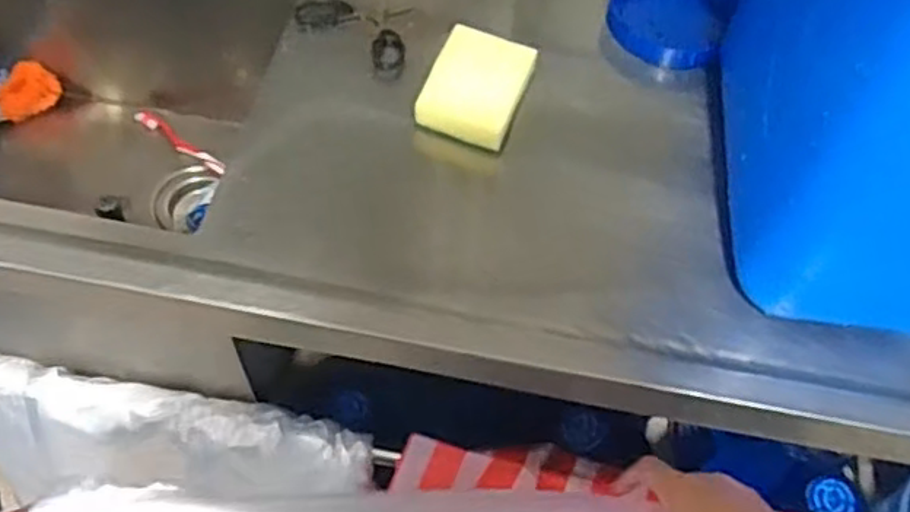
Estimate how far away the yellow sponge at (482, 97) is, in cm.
71.4
